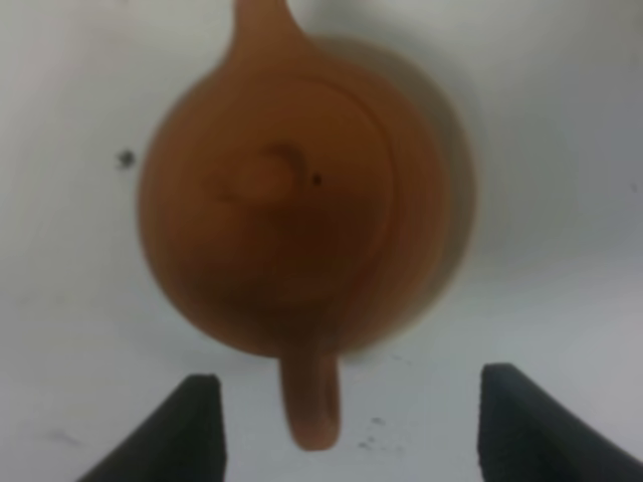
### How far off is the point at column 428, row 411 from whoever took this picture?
about 207 millimeters

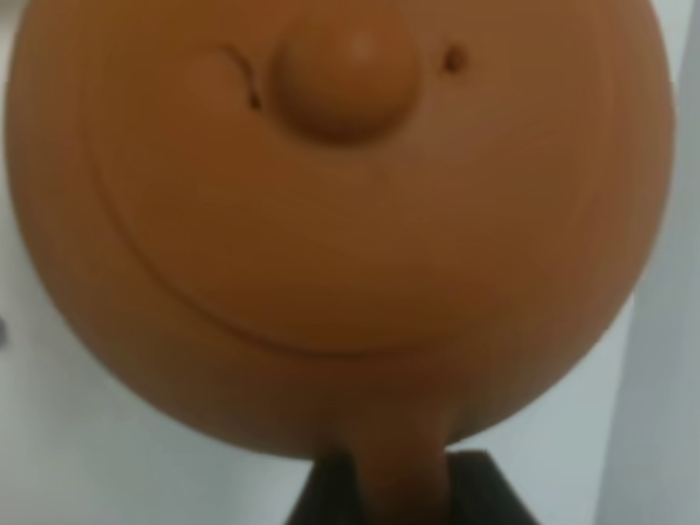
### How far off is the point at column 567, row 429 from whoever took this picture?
about 348 millimeters

